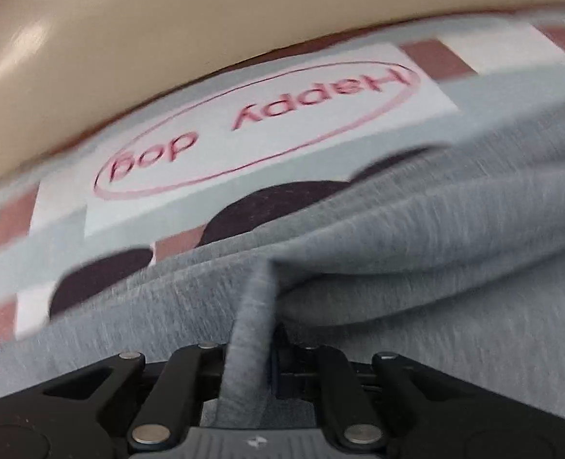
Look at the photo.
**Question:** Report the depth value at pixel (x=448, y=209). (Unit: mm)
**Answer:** 128 millimeters

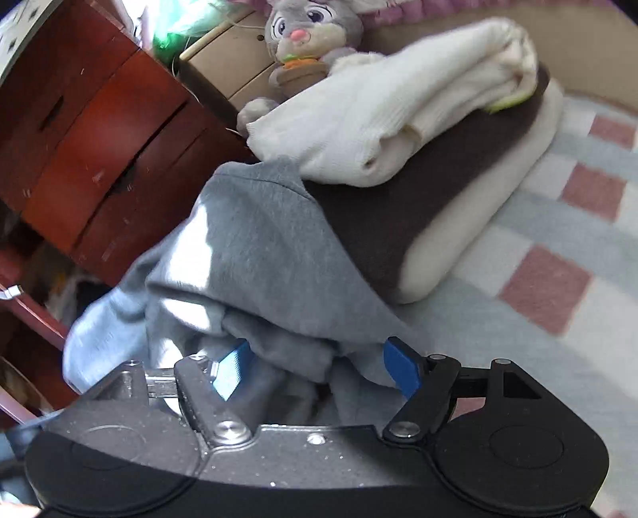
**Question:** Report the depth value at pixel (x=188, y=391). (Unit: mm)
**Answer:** 69 millimeters

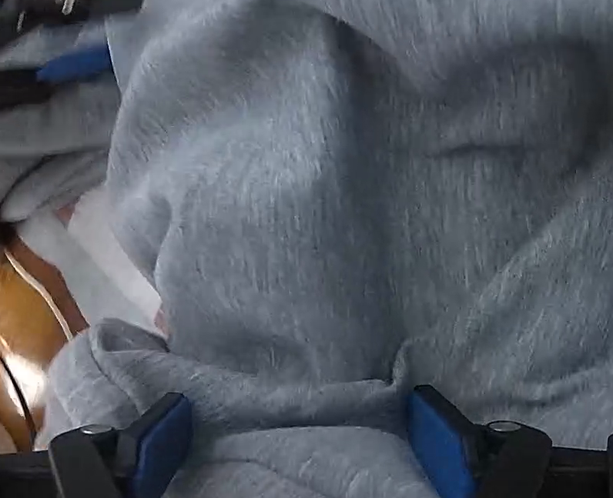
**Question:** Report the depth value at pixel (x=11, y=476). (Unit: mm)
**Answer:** 76 millimeters

